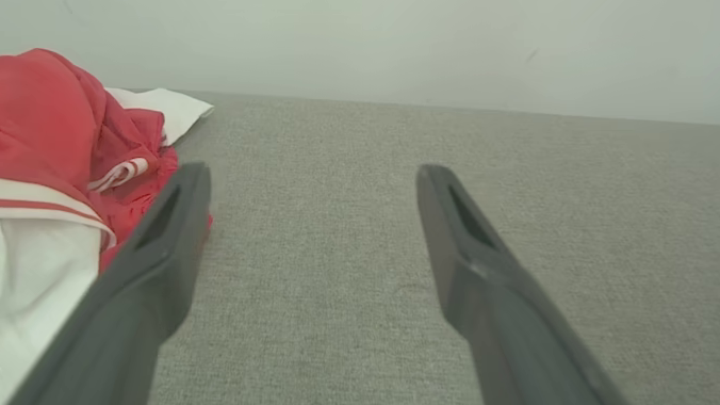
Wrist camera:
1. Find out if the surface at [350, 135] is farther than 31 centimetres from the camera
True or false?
True
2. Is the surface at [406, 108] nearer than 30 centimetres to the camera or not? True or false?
False
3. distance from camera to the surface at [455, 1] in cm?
61.1 centimetres
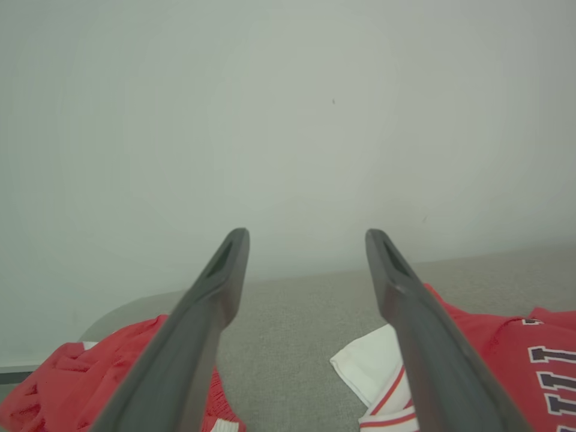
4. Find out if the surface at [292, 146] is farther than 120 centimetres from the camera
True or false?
False
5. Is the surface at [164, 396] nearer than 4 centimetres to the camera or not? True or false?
False
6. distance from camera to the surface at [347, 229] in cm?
58.6 centimetres
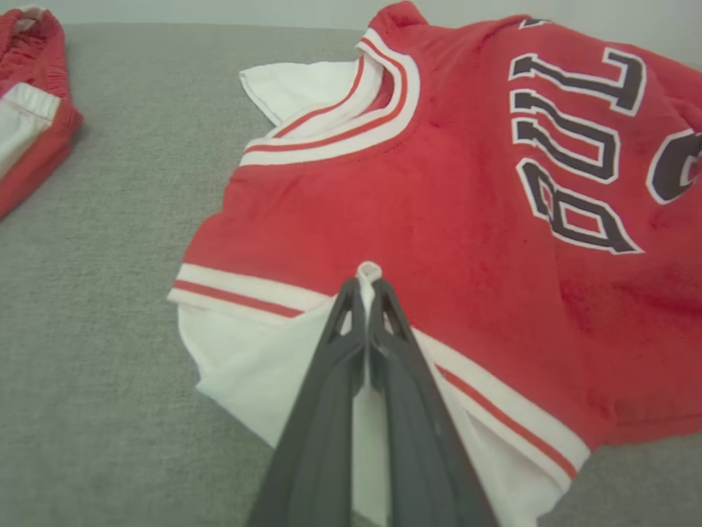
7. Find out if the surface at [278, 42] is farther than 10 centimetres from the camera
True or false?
True
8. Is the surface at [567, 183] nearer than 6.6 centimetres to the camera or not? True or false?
False
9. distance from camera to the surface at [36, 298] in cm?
13.8 centimetres
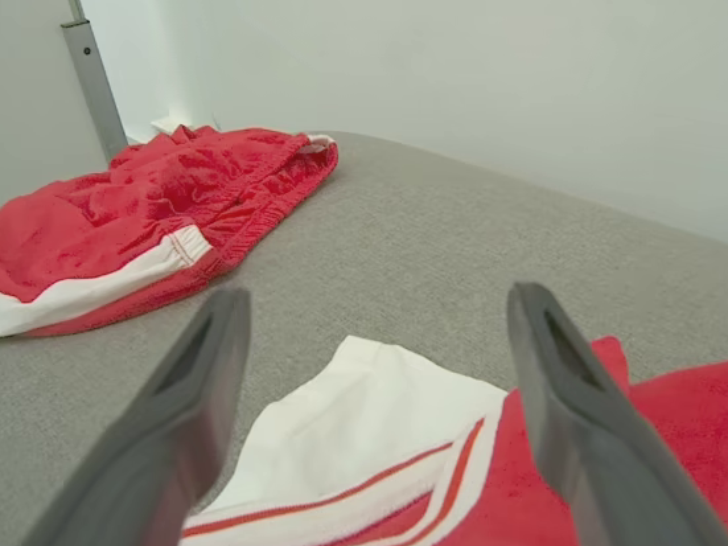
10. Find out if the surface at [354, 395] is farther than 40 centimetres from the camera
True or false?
False
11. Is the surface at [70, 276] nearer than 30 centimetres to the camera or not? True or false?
False
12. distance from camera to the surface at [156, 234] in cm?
36.2 centimetres
